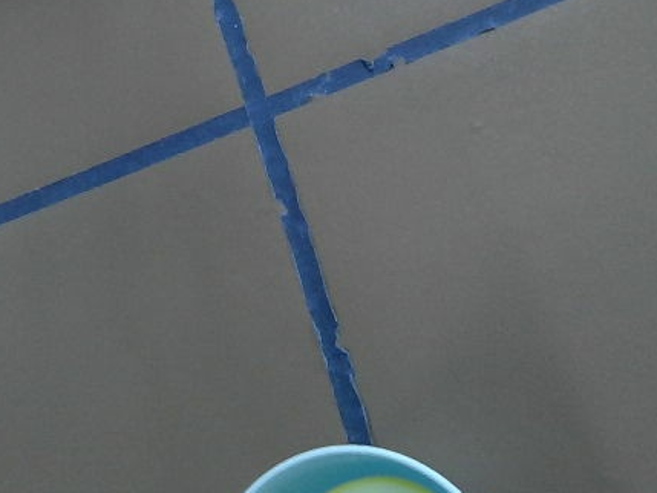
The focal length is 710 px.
ok so the point at [222, 153] and the point at [633, 378], which one is further away from the camera in this shot The point at [222, 153].
Please report the distance between the lens and the point at [132, 421]. Roughly 28.2 cm.
Range to the point at [369, 23]? Roughly 29.6 cm.
So how far away from us is the point at [86, 426] in this picture? Roughly 28.5 cm.
Is the point at [120, 35] nearer than 20 cm to the camera or not? (yes/no) No.
